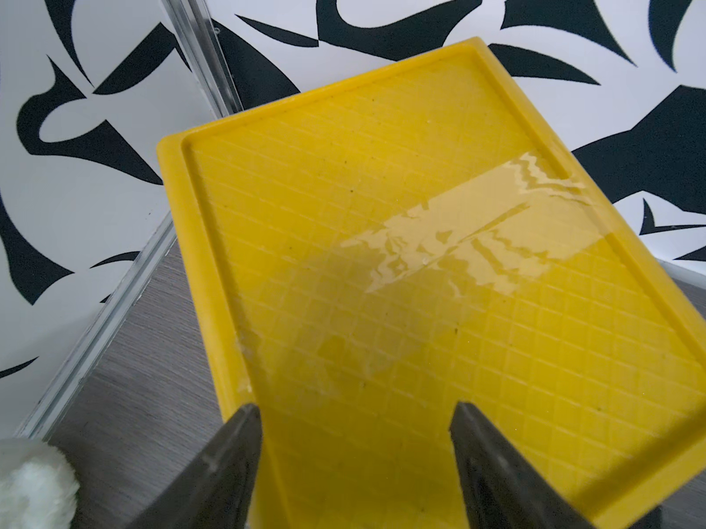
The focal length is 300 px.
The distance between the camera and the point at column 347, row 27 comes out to 12 in.
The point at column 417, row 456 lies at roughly 4 in from the camera.
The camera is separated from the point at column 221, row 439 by 3 in.
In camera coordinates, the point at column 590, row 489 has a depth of 4 in.
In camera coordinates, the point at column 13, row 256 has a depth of 11 in.
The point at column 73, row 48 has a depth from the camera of 10 in.
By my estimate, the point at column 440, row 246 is 5 in from the camera.
